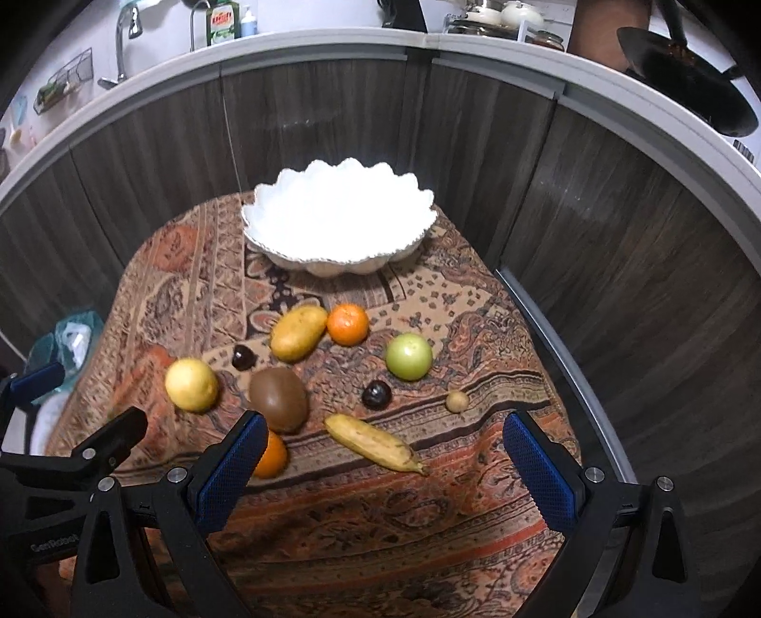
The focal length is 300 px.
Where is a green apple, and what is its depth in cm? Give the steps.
Position in the image: (408, 352)
Opposite edges: (409, 333), (409, 381)
Span in the image = 381 − 333 = 48 px
Real span ≈ 4.9 cm
Depth = focal length × real span ÷ span in the image = 300 × 4.9 ÷ 48 = 30.6 cm
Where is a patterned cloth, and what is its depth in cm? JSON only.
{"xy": [347, 537], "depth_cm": 22.2}
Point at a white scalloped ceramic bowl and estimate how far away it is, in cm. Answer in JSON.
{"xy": [326, 219], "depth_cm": 44.4}
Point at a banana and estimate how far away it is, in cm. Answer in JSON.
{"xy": [368, 440], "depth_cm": 25.4}
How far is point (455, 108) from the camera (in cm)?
43.3
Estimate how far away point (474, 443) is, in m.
0.275
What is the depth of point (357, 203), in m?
0.462
